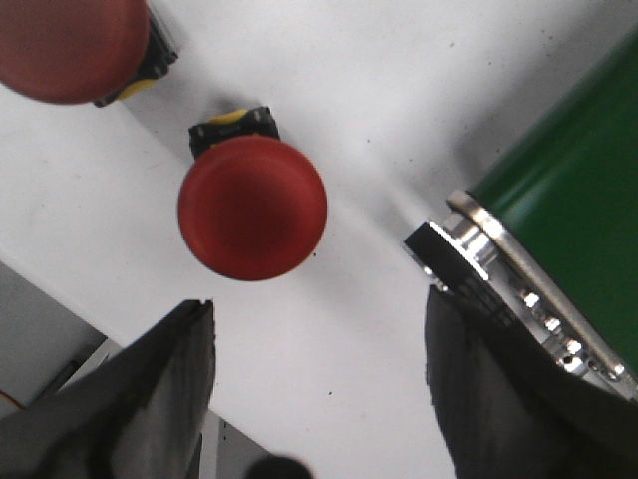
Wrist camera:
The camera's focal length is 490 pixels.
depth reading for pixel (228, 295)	211 mm
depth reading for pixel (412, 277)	225 mm
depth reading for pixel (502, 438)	82 mm
